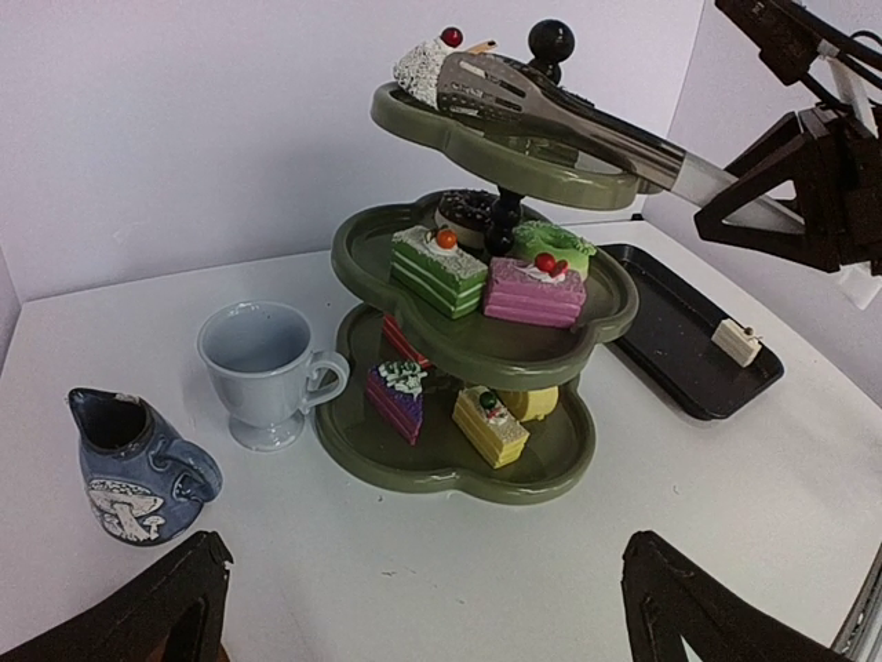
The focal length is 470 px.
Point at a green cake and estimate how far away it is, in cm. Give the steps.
Position in the image: (445, 276)
Edges: (393, 238), (480, 300)
Span in pixels = sqrt((480 - 393)^2 + (300 - 238)^2) = 107 px
Real span: about 7.2 cm
Depth = focal length * real span / span in pixels = 470 * 7.2 / 107 = 31.6 cm
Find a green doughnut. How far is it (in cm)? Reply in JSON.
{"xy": [538, 237], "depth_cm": 35.8}
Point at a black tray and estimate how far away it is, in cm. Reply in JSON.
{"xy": [669, 344], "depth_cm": 55.7}
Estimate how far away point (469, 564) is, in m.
0.302
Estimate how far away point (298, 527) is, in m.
0.306
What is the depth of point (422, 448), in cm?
37.3
